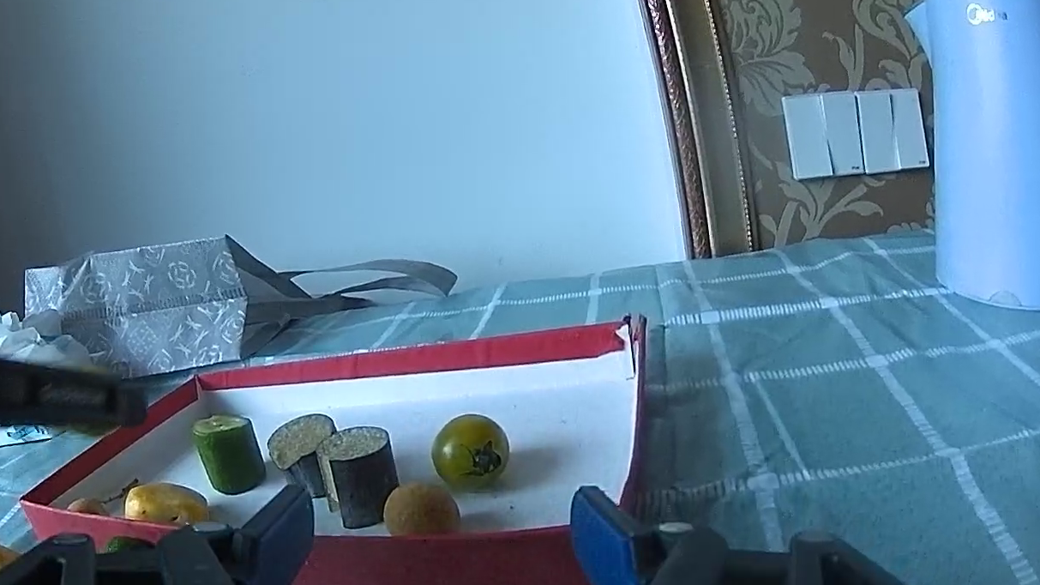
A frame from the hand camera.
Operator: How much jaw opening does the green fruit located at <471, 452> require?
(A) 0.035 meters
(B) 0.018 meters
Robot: A
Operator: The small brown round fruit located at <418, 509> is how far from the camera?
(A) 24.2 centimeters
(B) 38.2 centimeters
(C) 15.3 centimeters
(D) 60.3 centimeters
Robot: A
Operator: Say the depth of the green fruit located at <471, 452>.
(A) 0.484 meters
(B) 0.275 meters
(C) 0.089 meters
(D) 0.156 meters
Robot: B
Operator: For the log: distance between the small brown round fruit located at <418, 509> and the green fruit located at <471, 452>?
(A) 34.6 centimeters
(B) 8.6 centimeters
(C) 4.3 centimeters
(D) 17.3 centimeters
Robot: C
